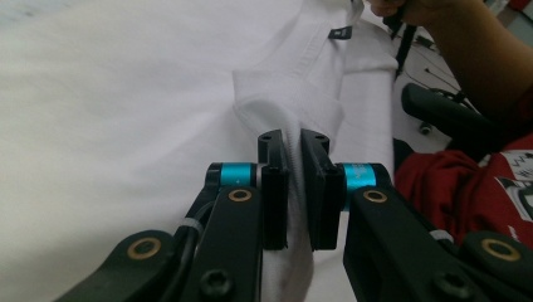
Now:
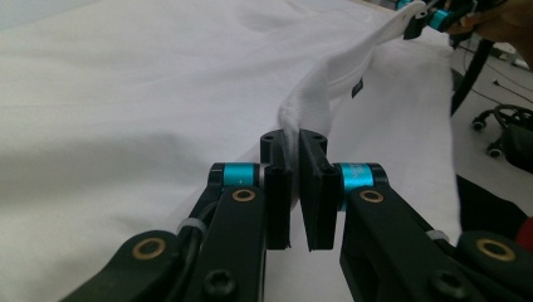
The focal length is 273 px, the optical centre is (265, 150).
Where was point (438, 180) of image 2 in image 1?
[374, 122]
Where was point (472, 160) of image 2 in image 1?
[407, 137]
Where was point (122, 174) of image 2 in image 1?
[86, 108]
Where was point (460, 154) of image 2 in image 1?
[398, 132]
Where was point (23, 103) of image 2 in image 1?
out of view
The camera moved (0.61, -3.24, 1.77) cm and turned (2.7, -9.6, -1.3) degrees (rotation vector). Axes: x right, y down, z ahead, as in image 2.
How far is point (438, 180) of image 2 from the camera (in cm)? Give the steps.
Same point in image 1: (374, 122)
Lens distortion: small
Corrected for the turn = (374, 122) rotated by (-2.7, 9.6, 1.3) degrees = (431, 136)
Disparity in y = 136 - 180 = -44 px
Pixels from centre = 136 - 150 = -14 px
Depth = (focal length * move down - pixels from centre * move ahead) / disparity = (273 * (-3.24) - (-14) * 1.77) / (-44) = (-884.52 - (-24.78)) / (-44) = -859.74 / (-44) = 19.5 cm
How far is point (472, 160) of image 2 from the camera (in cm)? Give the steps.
Same point in image 1: (407, 137)
Lens distortion: small
Corrected for the turn = (407, 137) rotated by (-2.7, 9.6, 1.3) degrees = (471, 153)
Disparity in y = 153 - 160 = -7 px, too small to triangulate
Estimated depth ≈ 129.3 cm
